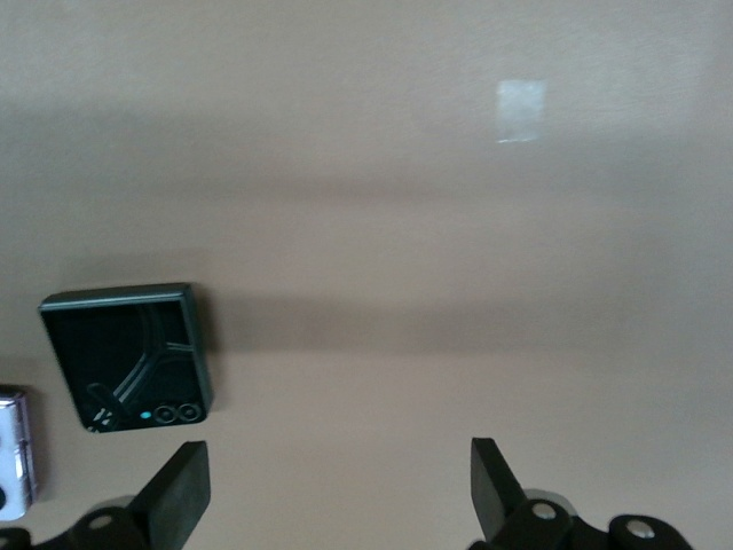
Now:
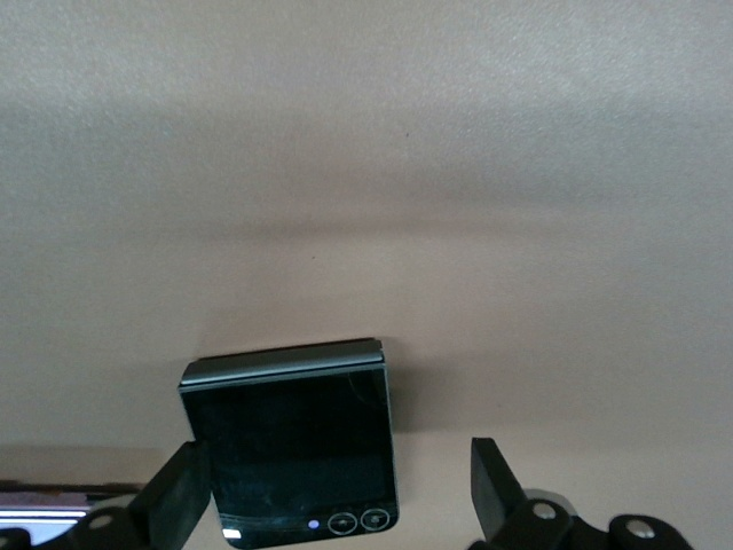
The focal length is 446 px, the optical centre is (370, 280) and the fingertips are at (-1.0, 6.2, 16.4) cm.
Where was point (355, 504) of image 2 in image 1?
[173, 401]
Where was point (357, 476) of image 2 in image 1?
[173, 379]
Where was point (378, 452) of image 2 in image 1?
[186, 362]
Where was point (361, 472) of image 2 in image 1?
[175, 377]
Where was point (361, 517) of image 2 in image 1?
[177, 410]
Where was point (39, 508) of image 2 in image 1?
out of view
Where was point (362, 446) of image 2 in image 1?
[173, 356]
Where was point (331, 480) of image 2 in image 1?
[154, 382]
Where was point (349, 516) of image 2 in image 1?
[169, 409]
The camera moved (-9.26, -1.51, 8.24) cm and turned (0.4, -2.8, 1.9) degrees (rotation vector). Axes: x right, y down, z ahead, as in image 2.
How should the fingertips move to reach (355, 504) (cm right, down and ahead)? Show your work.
In image 1: (173, 401)
Lens distortion: small
With the camera's turn undone = (173, 401) rotated by (-0.4, 2.8, -1.9) degrees = (202, 408)
Parallax in x = 202 - 355 = -153 px
Pixels from centre = 202 - 370 = -168 px
Depth = (focal length * move right - pixels from centre * move ahead) / parallax = (446 * (-9.26) - (-168) * 8.24) / (-153) = (-4129.96 - (-1384.32)) / (-153) = -2745.64 / (-153) = 17.9 cm
Right of the camera ≈ -0.6 cm
Down from the camera ≈ 9.1 cm
From the fingertips = (right, down, depth) - fingertips = (-0.6, 9.1, 17.9) - (-1.0, 6.2, 16.4) = (0.4, 2.9, 1.5) cm
Between the fingers? no
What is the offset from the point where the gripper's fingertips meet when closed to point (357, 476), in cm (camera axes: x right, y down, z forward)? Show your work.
In image 1: (173, 379)
Lens distortion: small
With the camera's turn undone = (173, 379) rotated by (-0.4, 2.8, -1.9) degrees = (202, 386)
Parallax in x = 202 - 357 = -155 px
Pixels from centre = 202 - 370 = -168 px
Depth = (focal length * move right - pixels from centre * move ahead) / parallax = (446 * (-9.26) - (-168) * 8.24) / (-155) = (-4129.96 - (-1384.32)) / (-155) = -2745.64 / (-155) = 17.7 cm
Right of the camera = (x - centre x) * depth / focal length = (357 - 370) * 17.7 / 446 = -0.5 cm
Down from the camera = (y - centre y) * depth / focal length = (476 - 280) * 17.7 / 446 = 7.8 cm
From the fingertips = (right, down, depth) - fingertips = (-0.5, 7.8, 17.7) - (-1.0, 6.2, 16.4) = (0.5, 1.6, 1.3) cm
Between the fingers? maybe
